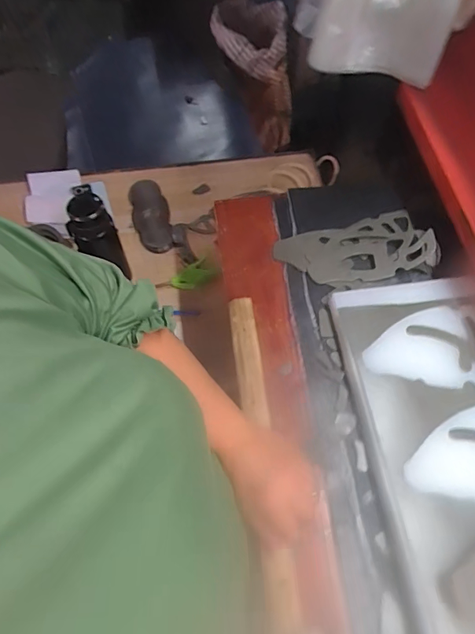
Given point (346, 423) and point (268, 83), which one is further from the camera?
point (268, 83)

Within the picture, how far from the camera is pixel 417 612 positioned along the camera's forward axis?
1.389ft

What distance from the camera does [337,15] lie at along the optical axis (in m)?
0.46

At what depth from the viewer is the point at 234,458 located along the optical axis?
44.7 cm

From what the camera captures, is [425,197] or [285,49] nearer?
[425,197]

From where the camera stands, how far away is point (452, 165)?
1.838 ft

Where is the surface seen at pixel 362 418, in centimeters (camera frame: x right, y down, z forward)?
(14.5, 11.7, 51.3)

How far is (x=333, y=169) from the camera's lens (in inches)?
43.48

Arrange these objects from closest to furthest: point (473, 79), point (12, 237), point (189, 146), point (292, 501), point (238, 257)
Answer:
point (12, 237) → point (292, 501) → point (473, 79) → point (238, 257) → point (189, 146)

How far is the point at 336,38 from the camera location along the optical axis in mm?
485

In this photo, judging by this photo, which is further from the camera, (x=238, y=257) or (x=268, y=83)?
(x=268, y=83)

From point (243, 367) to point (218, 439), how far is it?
126 mm

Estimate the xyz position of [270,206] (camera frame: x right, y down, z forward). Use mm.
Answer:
(51, -174, 696)

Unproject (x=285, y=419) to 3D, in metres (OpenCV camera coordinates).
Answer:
(0.058, 0.123, 0.530)

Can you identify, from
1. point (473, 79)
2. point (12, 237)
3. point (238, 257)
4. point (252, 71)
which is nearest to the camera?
point (12, 237)

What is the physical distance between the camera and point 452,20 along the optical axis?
0.48 metres

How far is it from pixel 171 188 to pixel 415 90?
66.2 centimetres

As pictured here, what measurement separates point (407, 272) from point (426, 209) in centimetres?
12.8

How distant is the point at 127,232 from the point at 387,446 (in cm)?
75.8

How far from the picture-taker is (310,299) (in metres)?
0.61

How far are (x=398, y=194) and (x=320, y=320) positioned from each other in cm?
25.4

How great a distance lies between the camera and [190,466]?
31.0 cm

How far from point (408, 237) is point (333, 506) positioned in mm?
379
